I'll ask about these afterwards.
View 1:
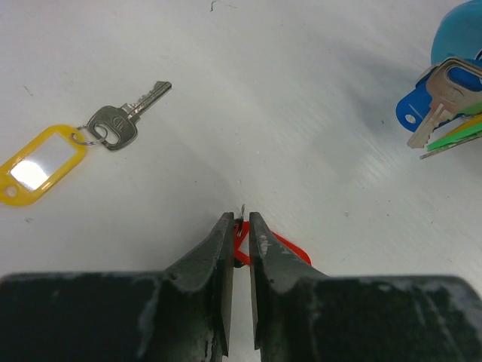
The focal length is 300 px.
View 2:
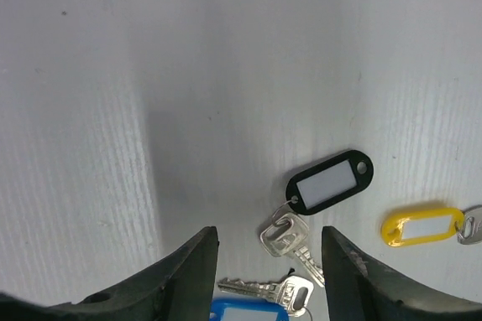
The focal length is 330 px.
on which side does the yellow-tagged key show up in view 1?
left
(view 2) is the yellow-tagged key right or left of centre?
right
